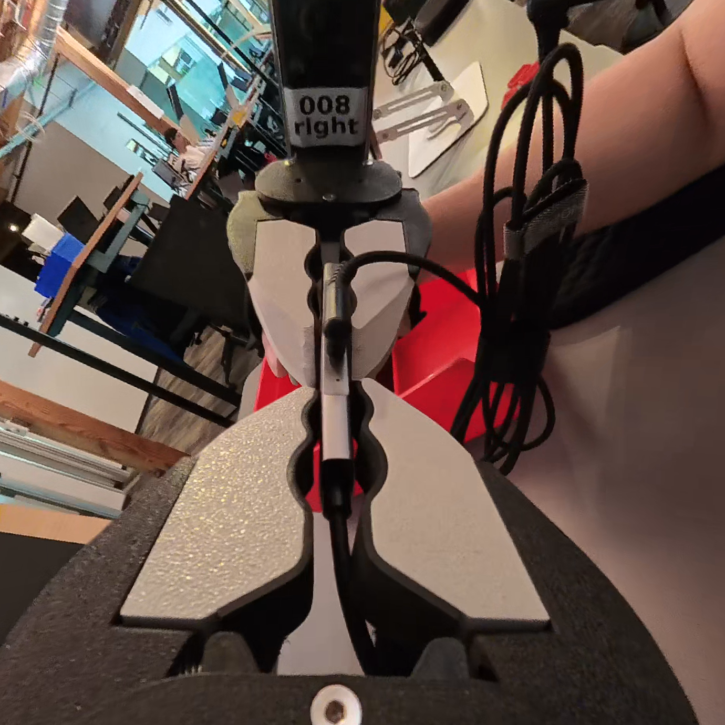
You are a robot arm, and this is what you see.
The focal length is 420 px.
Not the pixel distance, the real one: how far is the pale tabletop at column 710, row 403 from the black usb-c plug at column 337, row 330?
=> 26 cm or so.
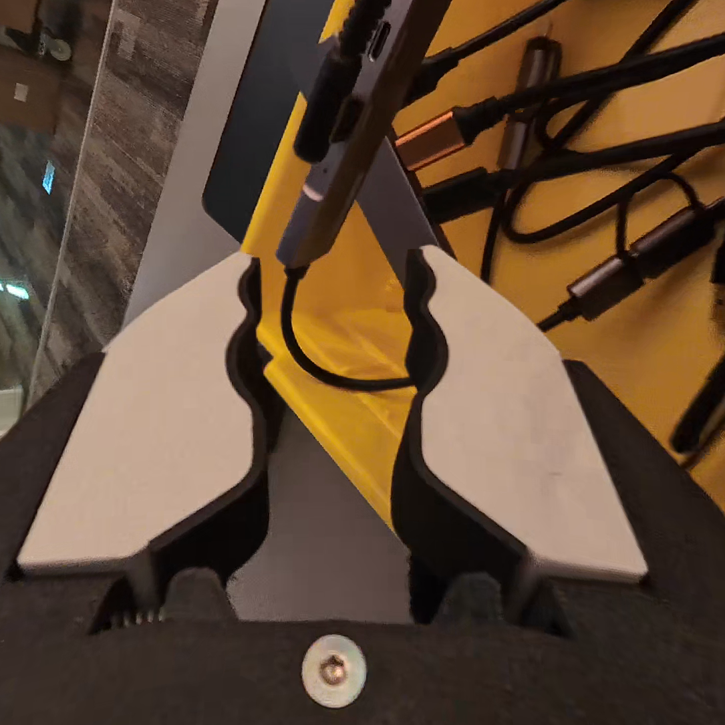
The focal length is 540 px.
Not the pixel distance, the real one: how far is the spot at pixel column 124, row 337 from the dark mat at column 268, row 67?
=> 31 cm or so.
